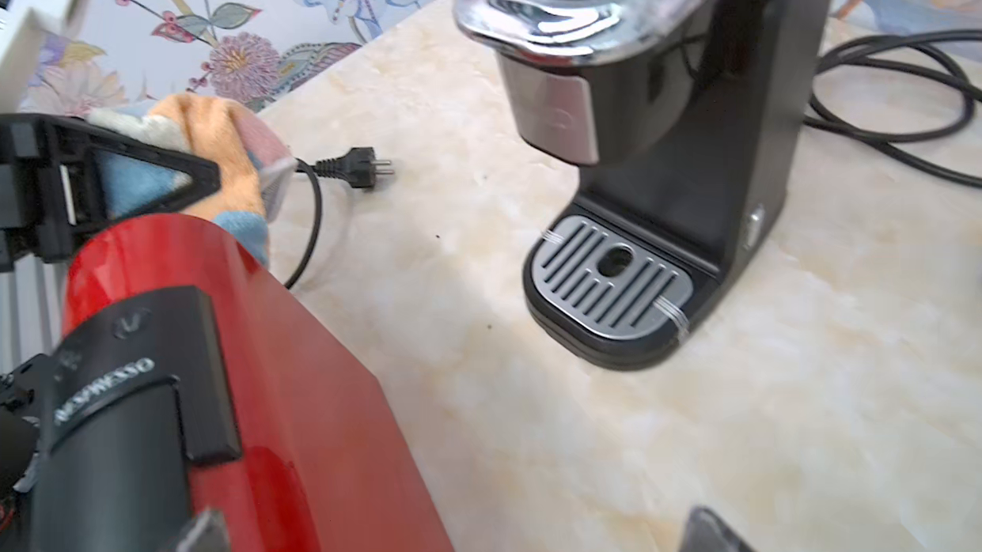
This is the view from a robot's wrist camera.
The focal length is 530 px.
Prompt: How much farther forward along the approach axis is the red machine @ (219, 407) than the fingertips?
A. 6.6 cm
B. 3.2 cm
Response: A

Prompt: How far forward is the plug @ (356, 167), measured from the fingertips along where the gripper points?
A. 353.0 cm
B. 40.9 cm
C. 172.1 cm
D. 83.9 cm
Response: B

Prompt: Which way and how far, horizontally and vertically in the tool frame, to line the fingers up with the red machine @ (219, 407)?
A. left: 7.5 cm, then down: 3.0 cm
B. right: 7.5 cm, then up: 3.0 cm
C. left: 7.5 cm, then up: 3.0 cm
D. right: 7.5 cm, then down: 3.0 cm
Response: A

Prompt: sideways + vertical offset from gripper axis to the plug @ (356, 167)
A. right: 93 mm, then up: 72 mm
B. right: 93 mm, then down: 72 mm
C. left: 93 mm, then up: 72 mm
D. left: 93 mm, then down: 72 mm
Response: D

